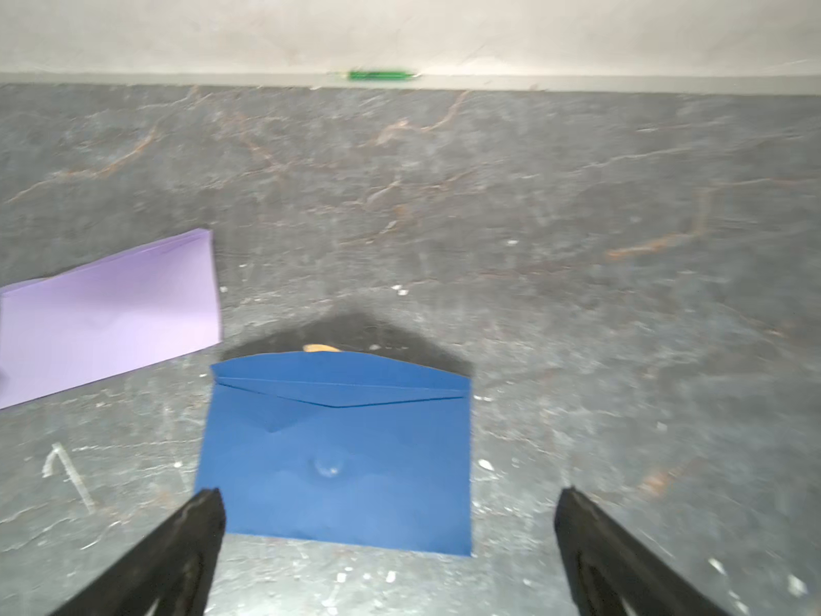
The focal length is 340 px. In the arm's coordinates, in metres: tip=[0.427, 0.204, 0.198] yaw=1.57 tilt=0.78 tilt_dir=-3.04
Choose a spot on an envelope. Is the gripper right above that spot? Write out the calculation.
Envelope: pixel (335, 450)
Going straight down, the gripper lands at: (419, 456)
Gap right in the image ≈ -0.066 m
Gap up in the image ≈ 0.003 m
Image right, in the arm's axes = (cos(yaw), sin(yaw)) = (cos(1.57), sin(1.57)) = (0.001, 1.000)
Image up, in the arm's axes = (-sin(yaw), cos(yaw)) = (-1.000, 0.001)
Move = gap right × image right + gap up × image up = -0.066 × (0.001, 1.000) + 0.003 × (-1.000, 0.001) = (-0.003, -0.066) m
Goal = tip + move = (0.427, 0.204) + (-0.003, -0.066) = (0.424, 0.138) m
Length of the move = √((-0.003)² + (-0.066)²) = 0.066 m
Lined up (within 0.02 m)? 0.066 ≥ 0.02, so no
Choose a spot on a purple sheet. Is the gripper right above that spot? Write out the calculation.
Purple sheet: pixel (130, 311)
Going straight down, the gripper lands at: (419, 456)
Gap right in the image ≈ -0.266 m
Gap up in the image ≈ 0.114 m
Image right, in the arm's axes = (cos(yaw), sin(yaw)) = (cos(1.57), sin(1.57)) = (0.001, 1.000)
Image up, in the arm's axes = (-sin(yaw), cos(yaw)) = (-1.000, 0.001)
Move = gap right × image right + gap up × image up = -0.266 × (0.001, 1.000) + 0.114 × (-1.000, 0.001) = (-0.114, -0.266) m
Goal = tip + move = (0.427, 0.204) + (-0.114, -0.266) = (0.313, -0.062) m
Length of the move = √((-0.114)² + (-0.266)²) = 0.289 m
Lined up (within 0.02 m)? 0.289 ≥ 0.02, so no
